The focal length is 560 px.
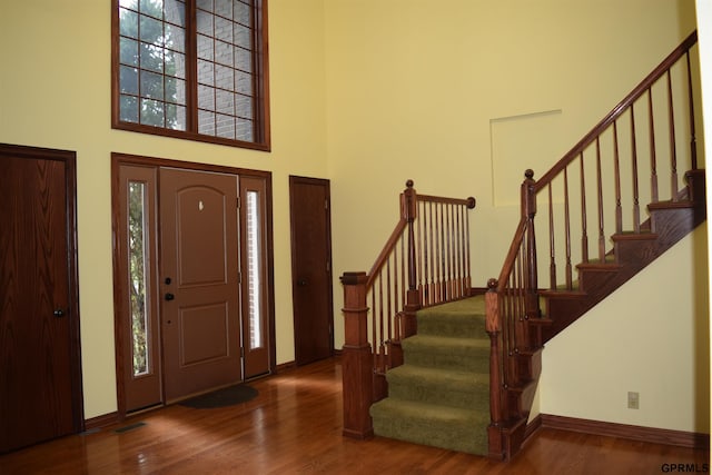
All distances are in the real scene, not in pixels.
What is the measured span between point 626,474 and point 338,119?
476 centimetres

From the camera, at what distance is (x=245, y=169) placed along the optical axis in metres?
5.60

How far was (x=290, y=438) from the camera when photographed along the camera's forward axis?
3.94 m

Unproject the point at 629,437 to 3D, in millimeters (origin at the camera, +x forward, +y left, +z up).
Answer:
(3768, -1851, -1357)

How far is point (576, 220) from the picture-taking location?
5.04 metres

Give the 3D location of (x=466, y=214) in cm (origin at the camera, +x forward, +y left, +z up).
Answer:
(569, -113, 24)

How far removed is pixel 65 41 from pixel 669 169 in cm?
487

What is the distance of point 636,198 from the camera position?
366 centimetres

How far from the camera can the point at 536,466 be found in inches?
132

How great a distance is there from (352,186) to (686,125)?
3420 mm

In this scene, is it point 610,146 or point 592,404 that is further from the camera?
point 610,146

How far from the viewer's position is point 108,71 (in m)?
4.46

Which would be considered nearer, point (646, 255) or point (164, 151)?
point (646, 255)

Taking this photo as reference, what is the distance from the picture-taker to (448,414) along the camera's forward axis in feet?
12.2

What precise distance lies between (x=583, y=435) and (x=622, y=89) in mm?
2973

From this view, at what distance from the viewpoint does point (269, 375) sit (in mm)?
5793

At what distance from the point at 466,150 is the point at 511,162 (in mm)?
484

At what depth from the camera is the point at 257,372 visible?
224 inches

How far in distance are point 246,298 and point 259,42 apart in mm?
2703

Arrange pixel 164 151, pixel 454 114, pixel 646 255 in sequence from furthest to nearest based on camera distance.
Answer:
pixel 454 114, pixel 164 151, pixel 646 255

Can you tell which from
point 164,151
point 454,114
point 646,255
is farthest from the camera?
point 454,114

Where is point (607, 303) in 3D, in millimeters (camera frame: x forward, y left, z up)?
(3811, -1727, -450)
